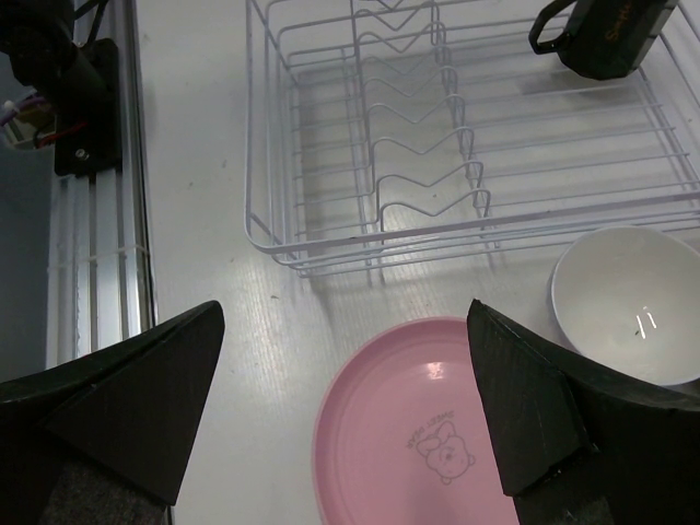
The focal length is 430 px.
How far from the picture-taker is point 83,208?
0.445 metres

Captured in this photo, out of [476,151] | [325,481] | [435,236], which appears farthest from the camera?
[476,151]

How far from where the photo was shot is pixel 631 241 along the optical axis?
32.0cm

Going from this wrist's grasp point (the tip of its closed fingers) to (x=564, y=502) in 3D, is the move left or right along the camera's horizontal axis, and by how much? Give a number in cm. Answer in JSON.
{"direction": "right", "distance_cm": 4.4}

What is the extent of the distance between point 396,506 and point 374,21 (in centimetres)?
51.6

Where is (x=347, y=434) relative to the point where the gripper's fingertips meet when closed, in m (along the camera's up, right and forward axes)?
(-0.115, -0.003, 0.180)

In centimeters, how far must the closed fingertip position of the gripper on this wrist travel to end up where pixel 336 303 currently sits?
23.4

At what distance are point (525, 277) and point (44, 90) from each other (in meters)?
0.509

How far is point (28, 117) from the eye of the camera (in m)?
0.495

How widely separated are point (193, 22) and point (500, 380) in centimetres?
60.9

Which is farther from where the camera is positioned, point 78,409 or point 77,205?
point 77,205

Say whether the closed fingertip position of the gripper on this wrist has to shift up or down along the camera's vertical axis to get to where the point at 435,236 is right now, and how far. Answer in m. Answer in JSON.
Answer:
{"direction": "up", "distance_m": 0.041}

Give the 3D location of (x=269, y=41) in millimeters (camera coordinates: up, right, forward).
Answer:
(271, -110, 526)

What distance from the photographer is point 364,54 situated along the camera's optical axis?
0.500 metres

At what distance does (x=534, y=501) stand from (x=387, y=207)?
0.340 meters

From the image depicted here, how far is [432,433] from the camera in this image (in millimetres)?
328

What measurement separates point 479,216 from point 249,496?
1.008ft

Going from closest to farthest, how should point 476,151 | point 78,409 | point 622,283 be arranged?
point 78,409
point 622,283
point 476,151

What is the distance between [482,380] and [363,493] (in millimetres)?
230

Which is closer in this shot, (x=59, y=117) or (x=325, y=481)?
(x=325, y=481)

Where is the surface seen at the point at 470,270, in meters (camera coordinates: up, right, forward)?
(-0.009, 0.100, 0.383)

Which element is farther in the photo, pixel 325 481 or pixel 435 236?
pixel 435 236

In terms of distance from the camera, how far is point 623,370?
322 millimetres

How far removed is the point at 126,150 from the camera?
467mm

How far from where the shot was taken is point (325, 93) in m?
0.481

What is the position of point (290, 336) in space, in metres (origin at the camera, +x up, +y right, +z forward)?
(-0.066, -0.059, 0.374)

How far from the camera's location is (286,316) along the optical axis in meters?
0.381
